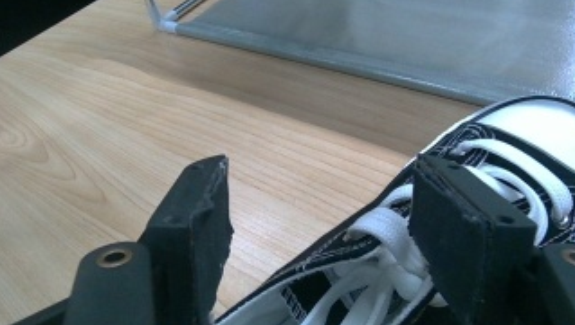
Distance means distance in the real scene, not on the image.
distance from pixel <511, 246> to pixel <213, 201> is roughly 2 in
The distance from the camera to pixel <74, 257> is 9 in.
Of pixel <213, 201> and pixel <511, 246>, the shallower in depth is pixel <511, 246>.
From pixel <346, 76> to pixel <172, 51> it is 7 in.
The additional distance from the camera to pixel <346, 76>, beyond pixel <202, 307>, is 9 in.
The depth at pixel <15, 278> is 9 in.
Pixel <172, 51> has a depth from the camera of 15 in.
